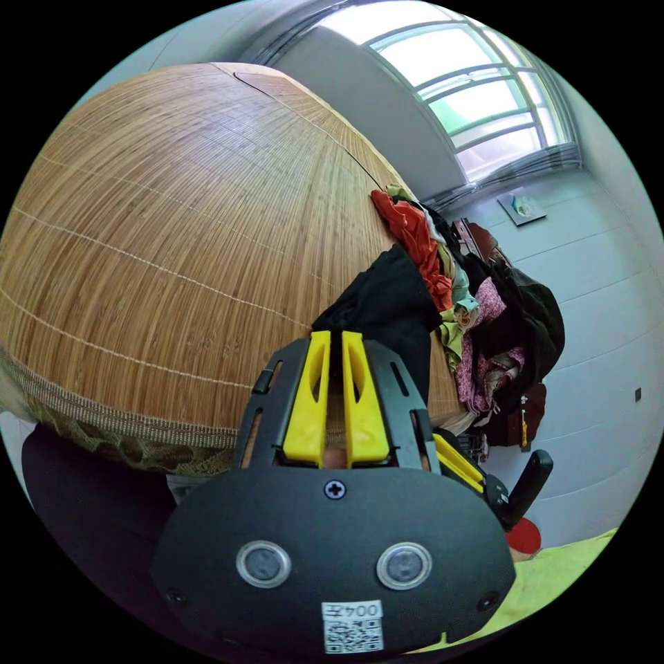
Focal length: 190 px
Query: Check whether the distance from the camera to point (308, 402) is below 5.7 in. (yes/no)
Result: yes
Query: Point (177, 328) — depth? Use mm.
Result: About 115 mm.
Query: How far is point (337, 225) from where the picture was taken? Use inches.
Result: I'd estimate 12.4 in.
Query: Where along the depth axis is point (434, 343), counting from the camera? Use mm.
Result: That's 549 mm.
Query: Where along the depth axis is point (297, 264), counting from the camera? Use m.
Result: 0.221 m.
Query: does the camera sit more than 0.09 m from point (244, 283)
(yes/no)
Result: yes
